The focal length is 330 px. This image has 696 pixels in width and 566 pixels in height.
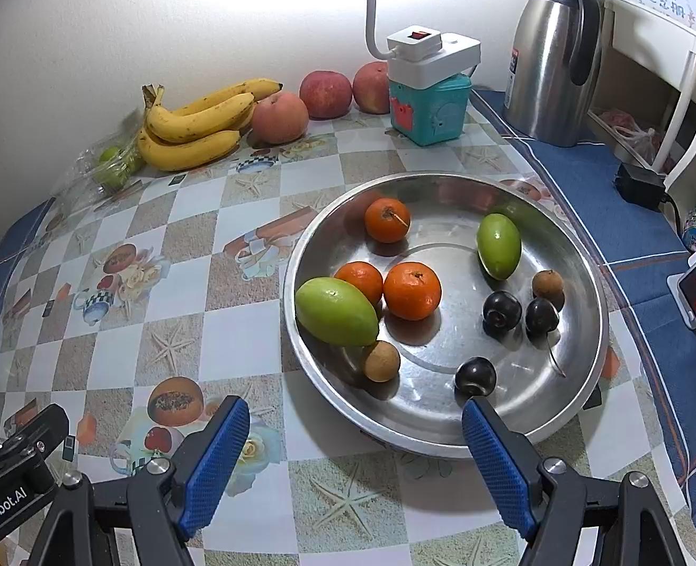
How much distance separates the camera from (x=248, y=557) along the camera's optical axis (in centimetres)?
14.0

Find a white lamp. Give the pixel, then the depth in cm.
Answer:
[434, 63], 26.0 cm

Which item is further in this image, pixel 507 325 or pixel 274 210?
pixel 274 210

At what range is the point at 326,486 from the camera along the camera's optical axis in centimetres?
16.7

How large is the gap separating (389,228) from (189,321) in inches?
7.05

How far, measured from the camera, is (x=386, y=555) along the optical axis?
0.138 metres

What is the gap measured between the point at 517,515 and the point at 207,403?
0.207 m

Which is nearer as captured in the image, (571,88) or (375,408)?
(375,408)

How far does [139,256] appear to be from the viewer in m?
0.302

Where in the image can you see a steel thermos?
(548, 50)

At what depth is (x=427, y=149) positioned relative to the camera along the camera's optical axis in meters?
0.351

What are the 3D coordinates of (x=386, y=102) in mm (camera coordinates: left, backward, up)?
(-51, -394, 248)

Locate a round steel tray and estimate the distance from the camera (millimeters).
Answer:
[588, 289], 196 millimeters

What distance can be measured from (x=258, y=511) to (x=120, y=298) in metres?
0.244

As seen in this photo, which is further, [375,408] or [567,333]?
[567,333]

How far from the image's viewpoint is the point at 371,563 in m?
0.135

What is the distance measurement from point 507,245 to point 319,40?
414 millimetres

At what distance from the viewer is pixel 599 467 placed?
145 mm

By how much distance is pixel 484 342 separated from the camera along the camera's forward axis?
0.212m

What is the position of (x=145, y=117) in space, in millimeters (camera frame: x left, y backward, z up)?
(296, -366, 252)
